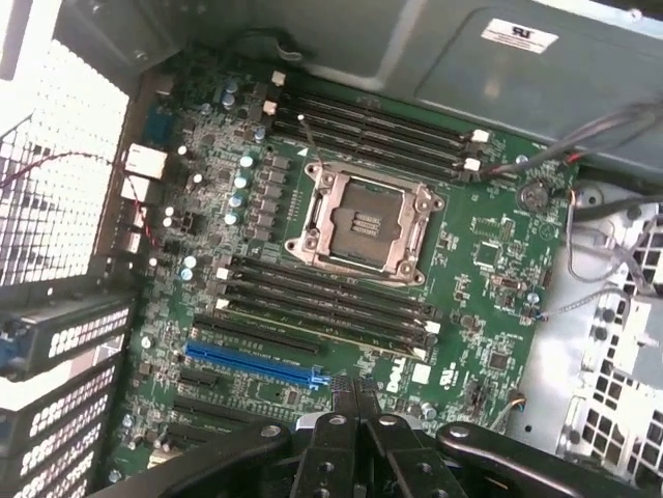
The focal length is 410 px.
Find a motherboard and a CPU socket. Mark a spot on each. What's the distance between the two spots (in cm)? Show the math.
Motherboard: pixel (337, 243), depth ≈ 29.4 cm
CPU socket: pixel (367, 217), depth ≈ 29.5 cm
Offset across the image ≈ 2.9 cm
Depth offset = 29.5 - 29.4 = 0.1 cm
Total distance = √(offset across the image² + depth offset²) = √(2.9² + 0.1²) = 2.9 cm
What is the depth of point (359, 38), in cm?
23.5
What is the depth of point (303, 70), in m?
0.291
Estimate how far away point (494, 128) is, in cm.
29.8
